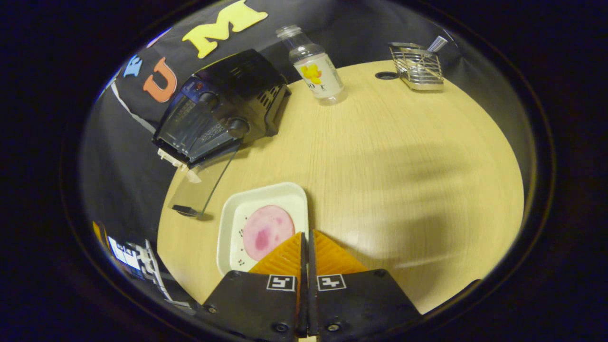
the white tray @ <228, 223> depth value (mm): 192
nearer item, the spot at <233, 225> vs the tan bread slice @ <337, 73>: no tan bread slice visible
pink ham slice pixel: <267, 232>
